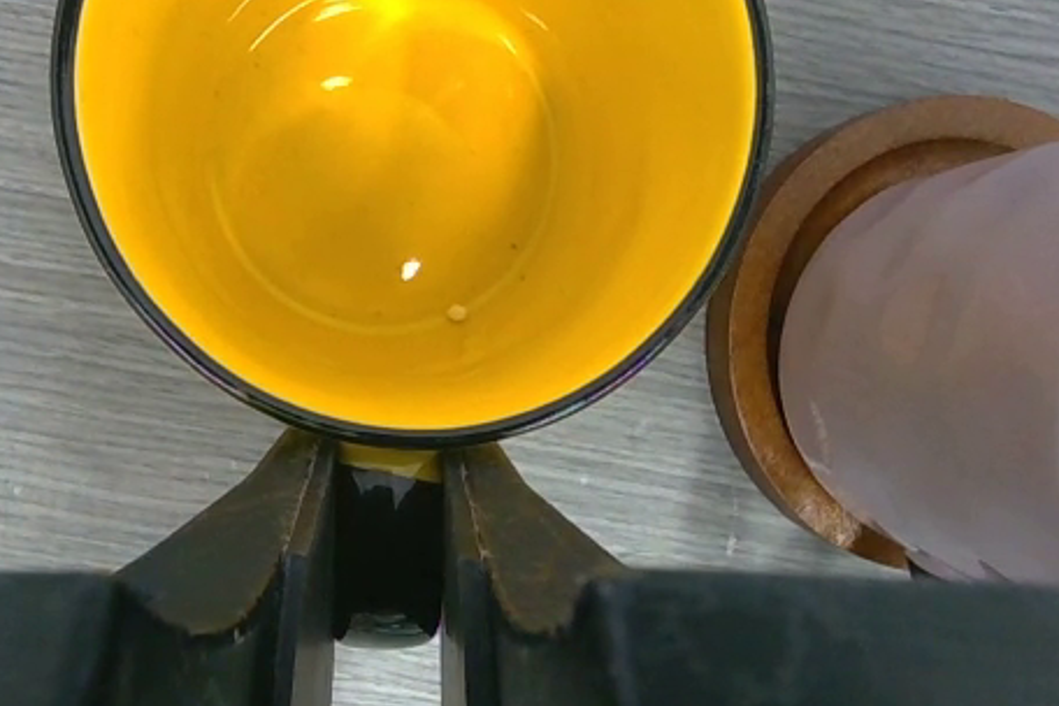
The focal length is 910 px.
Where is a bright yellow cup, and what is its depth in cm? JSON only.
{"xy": [412, 61], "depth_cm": 15.2}
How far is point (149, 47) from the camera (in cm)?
11.7
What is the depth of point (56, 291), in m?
0.196
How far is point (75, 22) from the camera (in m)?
0.100
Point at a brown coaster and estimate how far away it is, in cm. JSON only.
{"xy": [892, 145], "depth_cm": 20.0}
